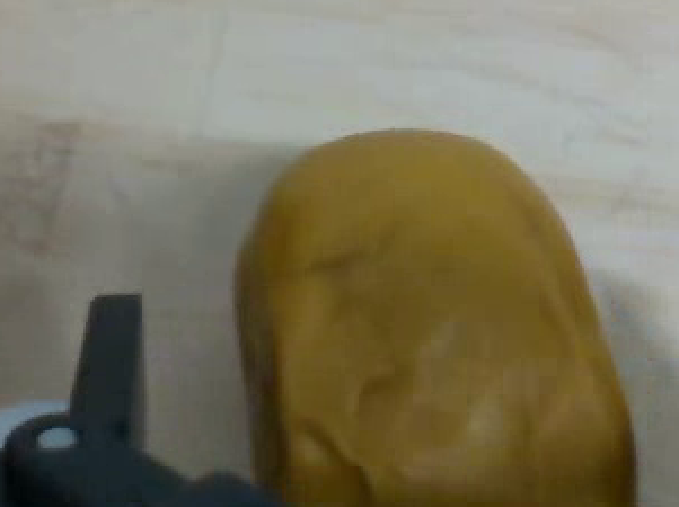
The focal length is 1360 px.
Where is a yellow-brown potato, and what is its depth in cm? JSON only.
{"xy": [436, 397], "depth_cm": 16.7}
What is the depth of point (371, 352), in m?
0.172
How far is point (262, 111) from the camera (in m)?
0.235
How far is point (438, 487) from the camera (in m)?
0.162
